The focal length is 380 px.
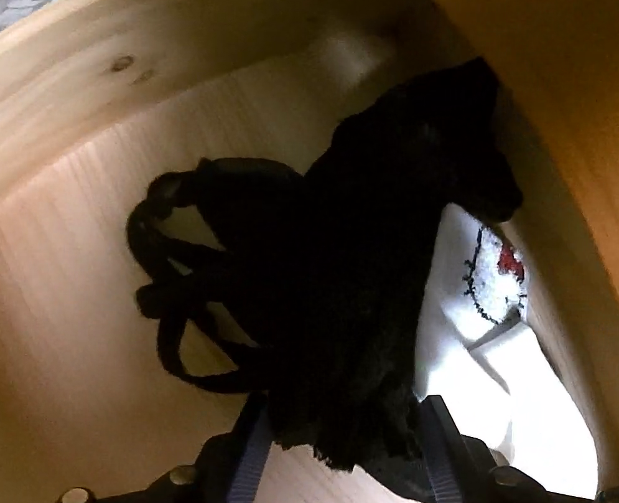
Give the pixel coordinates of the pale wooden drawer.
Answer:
(45, 81)

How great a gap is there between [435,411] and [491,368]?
0.148 ft

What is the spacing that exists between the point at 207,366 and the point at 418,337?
0.072 metres

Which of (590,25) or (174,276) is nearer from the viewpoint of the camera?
(590,25)

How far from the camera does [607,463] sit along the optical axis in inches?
6.47

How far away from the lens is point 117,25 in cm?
8.8

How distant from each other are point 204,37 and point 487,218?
0.424 ft

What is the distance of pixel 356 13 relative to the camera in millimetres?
153

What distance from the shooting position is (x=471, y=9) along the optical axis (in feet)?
0.151

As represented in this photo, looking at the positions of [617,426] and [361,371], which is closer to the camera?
[361,371]

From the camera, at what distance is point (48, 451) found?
0.331 feet

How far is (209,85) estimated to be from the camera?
147 millimetres

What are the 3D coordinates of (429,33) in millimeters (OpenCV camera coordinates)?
(56, -111, 163)

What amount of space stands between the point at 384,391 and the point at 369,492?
5.2 cm

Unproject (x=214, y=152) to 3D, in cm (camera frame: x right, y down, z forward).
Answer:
(-3.7, -3.9, 14.2)

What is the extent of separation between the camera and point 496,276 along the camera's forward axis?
0.448ft

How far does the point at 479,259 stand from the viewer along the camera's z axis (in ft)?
0.439

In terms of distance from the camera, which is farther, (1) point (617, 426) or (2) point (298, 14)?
(1) point (617, 426)
